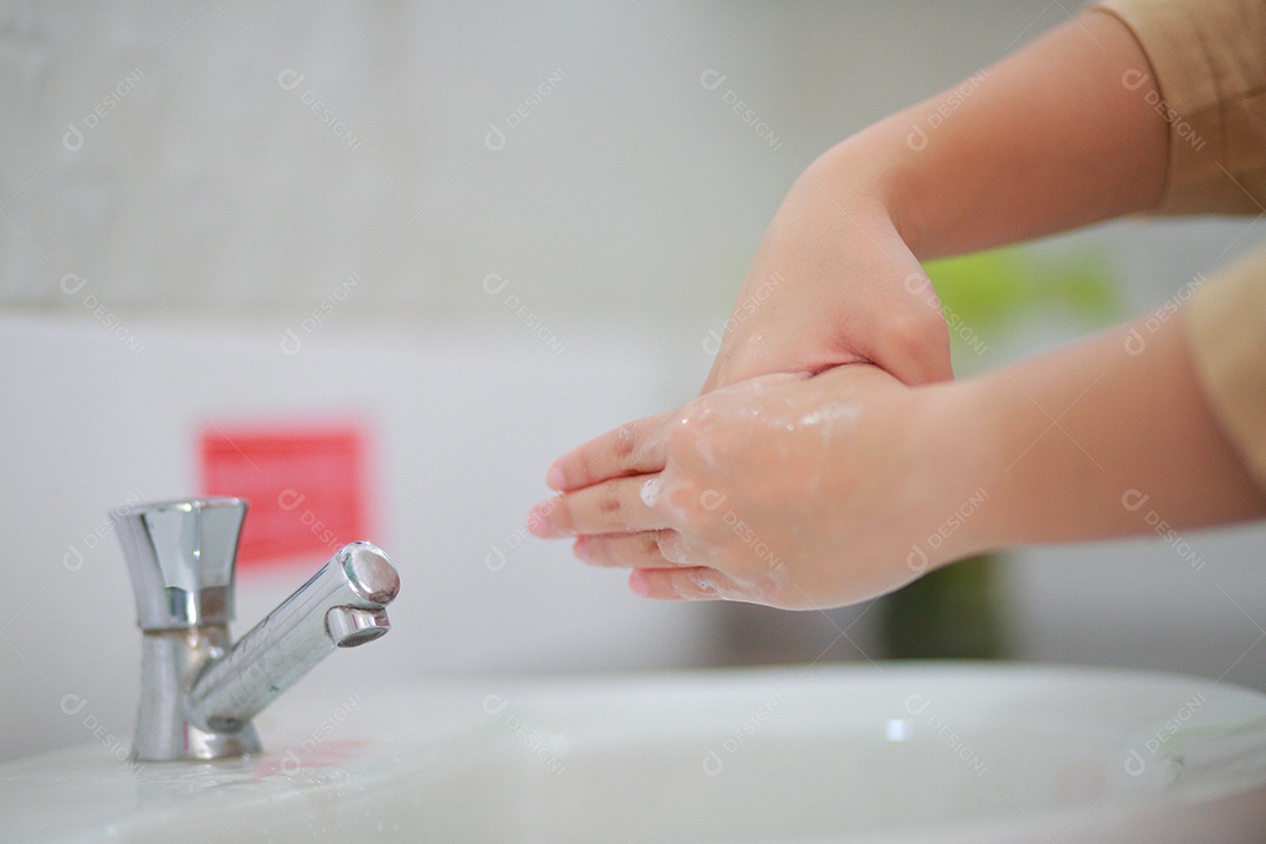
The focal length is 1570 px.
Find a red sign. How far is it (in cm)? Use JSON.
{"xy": [290, 489], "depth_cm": 89.7}
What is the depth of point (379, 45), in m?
1.022
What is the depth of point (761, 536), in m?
0.632
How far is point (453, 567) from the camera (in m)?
1.034
